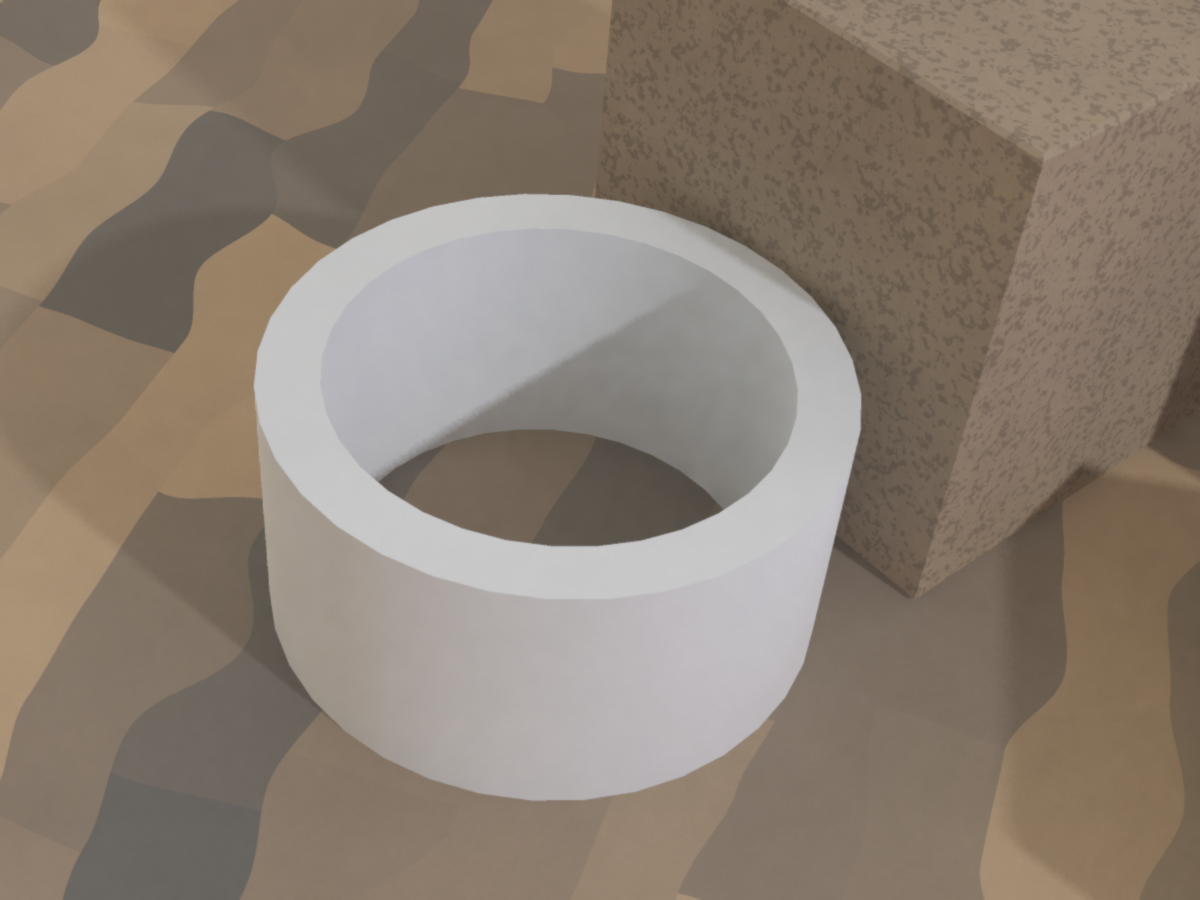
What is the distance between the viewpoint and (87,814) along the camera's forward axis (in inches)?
10.91

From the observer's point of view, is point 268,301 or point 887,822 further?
point 268,301

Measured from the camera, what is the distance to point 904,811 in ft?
0.948

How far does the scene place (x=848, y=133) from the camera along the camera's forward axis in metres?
0.285

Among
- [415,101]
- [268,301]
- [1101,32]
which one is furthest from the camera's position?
[415,101]

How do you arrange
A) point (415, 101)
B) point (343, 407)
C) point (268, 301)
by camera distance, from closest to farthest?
1. point (343, 407)
2. point (268, 301)
3. point (415, 101)

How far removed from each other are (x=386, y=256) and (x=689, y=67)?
0.201 feet

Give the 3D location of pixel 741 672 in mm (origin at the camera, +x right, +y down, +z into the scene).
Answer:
(22, 35, 280)

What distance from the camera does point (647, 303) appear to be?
0.321 meters

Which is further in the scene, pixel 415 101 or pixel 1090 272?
pixel 415 101

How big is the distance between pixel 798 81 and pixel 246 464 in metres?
0.124

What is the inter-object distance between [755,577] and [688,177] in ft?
0.292

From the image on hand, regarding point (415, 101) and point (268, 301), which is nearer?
point (268, 301)

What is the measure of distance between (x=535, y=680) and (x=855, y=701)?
6.7 cm

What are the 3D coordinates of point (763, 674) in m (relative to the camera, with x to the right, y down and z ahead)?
(0.026, 0.036, 0.287)

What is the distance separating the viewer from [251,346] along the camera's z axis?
358 millimetres

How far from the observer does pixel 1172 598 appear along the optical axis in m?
0.328

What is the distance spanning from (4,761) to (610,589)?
0.340 feet

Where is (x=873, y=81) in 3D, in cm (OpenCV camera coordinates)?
(4.2, -5.7, 27.6)

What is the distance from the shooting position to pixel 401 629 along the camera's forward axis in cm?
26.5

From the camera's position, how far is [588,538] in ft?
1.074

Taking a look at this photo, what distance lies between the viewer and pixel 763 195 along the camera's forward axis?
308mm

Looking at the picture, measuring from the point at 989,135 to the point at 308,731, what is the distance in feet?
0.464
